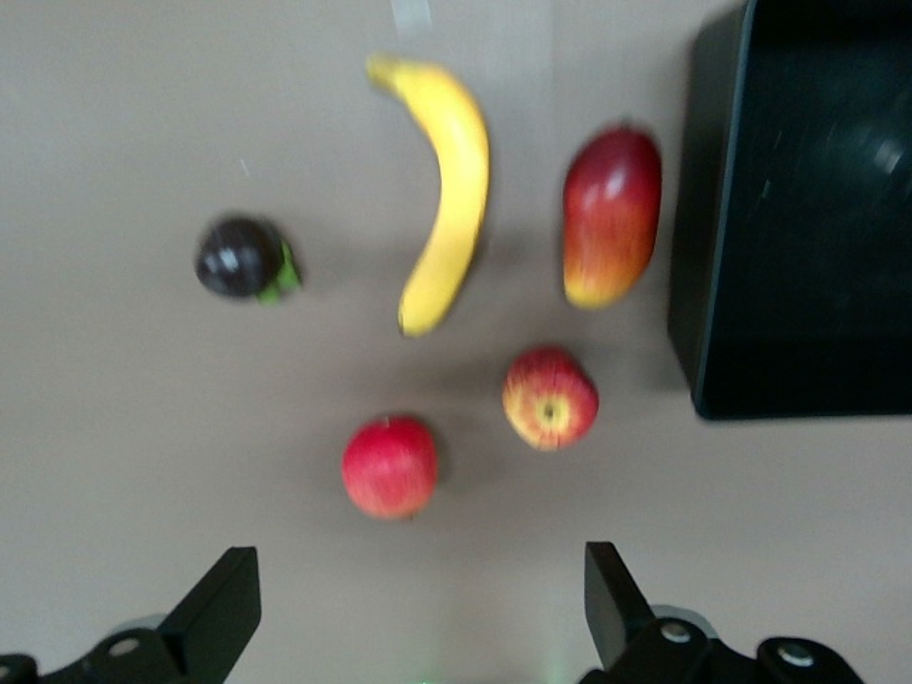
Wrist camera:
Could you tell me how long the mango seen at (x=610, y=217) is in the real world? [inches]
4.4 in
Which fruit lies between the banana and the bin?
The mango lies between the banana and the bin.
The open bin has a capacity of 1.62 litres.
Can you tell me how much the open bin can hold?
The open bin can hold 1.62 litres.
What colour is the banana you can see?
The banana is yellow.
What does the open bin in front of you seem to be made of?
It seems to be made of plastic.
